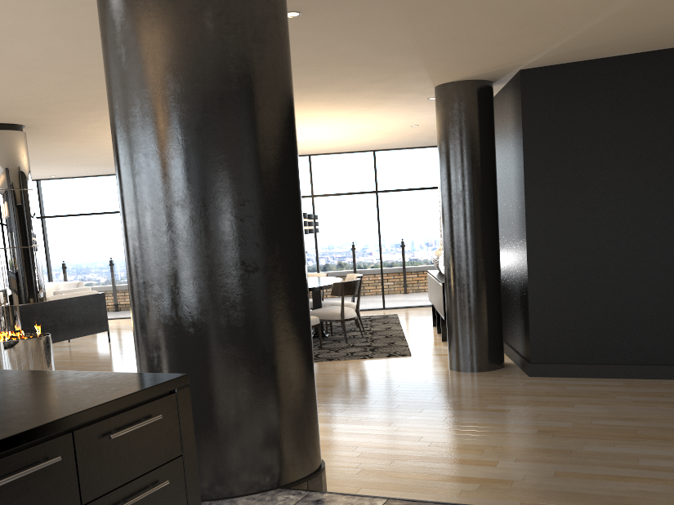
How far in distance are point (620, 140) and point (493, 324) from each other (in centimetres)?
200

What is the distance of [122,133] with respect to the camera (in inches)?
133

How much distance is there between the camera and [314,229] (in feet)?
34.6

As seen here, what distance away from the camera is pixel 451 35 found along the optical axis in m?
5.12

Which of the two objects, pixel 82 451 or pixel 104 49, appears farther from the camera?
pixel 104 49

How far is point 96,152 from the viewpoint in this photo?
1040cm

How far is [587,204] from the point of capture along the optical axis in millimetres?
6210

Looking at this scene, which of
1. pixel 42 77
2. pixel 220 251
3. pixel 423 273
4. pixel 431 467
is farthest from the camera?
pixel 423 273

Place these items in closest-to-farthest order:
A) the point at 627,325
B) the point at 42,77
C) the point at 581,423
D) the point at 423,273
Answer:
1. the point at 581,423
2. the point at 42,77
3. the point at 627,325
4. the point at 423,273

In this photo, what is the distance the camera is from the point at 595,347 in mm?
6235

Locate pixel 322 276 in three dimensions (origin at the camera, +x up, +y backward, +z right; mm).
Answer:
(-365, -10633, -214)

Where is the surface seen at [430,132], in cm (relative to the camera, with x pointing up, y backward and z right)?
(171, -1050, 135)

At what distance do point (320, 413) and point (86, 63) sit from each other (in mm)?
3112

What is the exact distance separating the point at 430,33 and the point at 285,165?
2.01m

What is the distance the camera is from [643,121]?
5.99 meters

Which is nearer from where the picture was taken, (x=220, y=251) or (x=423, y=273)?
(x=220, y=251)

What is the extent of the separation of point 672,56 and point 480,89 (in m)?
1.64

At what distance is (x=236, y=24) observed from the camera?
3.40m

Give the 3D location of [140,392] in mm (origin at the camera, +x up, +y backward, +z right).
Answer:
(-384, -1965, -535)

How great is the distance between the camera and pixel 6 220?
24.9ft

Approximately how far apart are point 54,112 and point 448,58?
3.80 metres

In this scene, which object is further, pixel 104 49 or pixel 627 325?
pixel 627 325

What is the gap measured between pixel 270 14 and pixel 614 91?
368 centimetres
